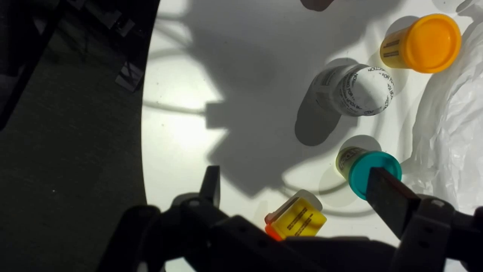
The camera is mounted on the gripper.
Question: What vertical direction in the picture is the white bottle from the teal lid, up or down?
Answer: up

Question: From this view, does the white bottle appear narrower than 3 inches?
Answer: yep

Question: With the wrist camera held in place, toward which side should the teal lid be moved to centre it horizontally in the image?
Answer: left

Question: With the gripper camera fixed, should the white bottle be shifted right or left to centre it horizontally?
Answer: left

